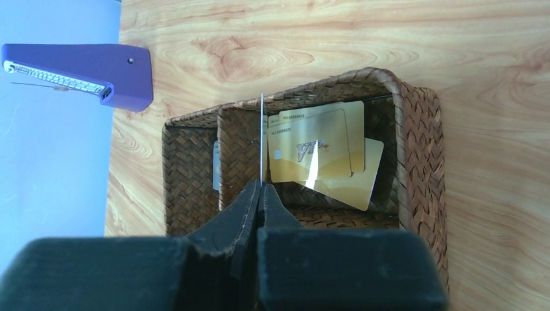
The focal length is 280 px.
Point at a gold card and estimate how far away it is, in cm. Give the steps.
Pixel: (306, 142)
Endpoints: (305, 117), (311, 179)
Span in the image = sqrt((311 - 305)^2 + (179 - 117)^2) = 62 px
Physical span ≈ 5.4 cm
Depth = focal length * physical span / span in the image = 280 * 5.4 / 62 = 24.4 cm
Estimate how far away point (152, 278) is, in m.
0.031
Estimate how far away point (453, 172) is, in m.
0.187
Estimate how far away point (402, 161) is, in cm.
13.5
